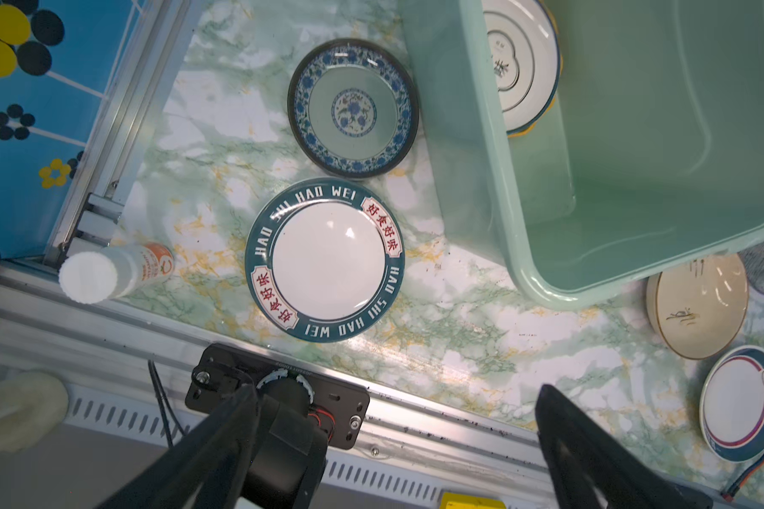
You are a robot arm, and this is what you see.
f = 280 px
whats the distance to the teal-rimmed white plate near [324, 260] from the gripper fingers
(Unit: centimeters) Leave out the unit.
27.0
Where does the blue-green patterned plate near [352, 108] sit, left or right, with respect to the gripper?
left
Measure how far the white pill bottle is from the gripper's fingertips. (Unit: centimeters) Leave out the unit.
27.7
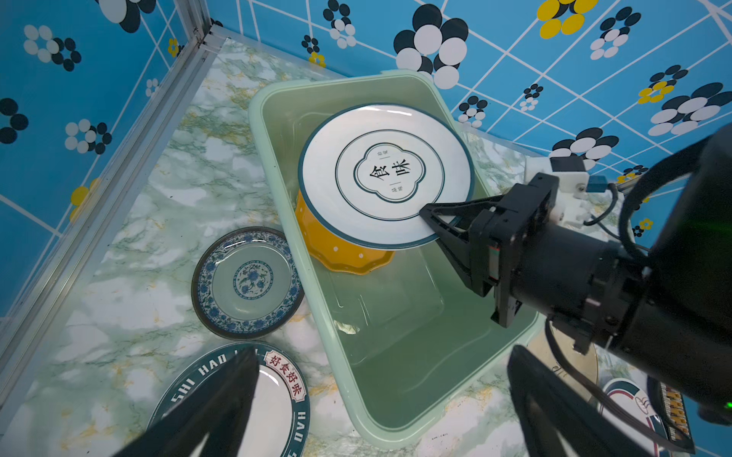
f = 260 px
whats the distance to the small blue patterned plate near [246, 283] from the gripper fingers
(Unit: centimeters) Leave out the unit.
35.6
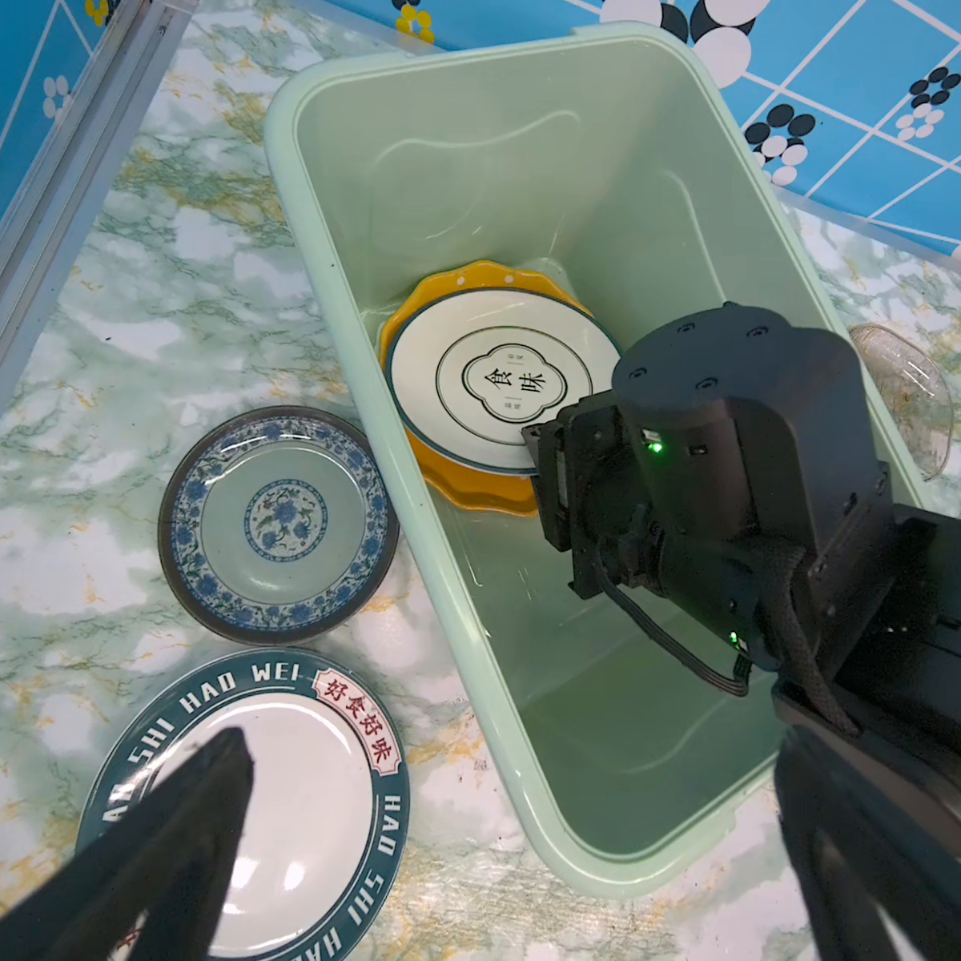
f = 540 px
whats the distance to the bin near [291, 143] from the gripper fingers
(Unit: centimeters) Leave out the unit.
25.1
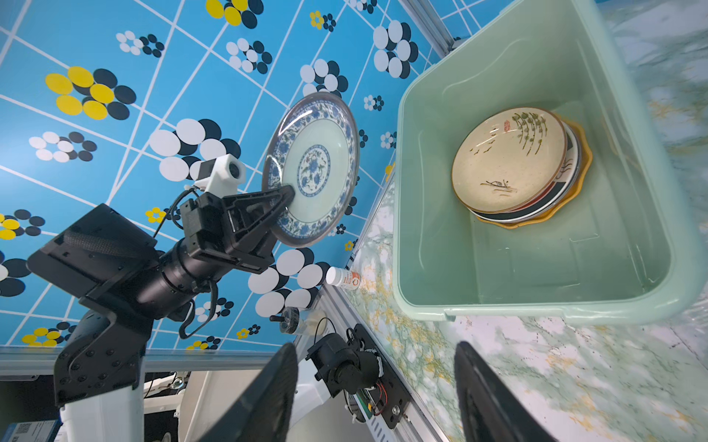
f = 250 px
whats the distance to the blue-green patterned plate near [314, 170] from the gripper fingers
(Unit: centimeters) Leave out the unit.
20.6
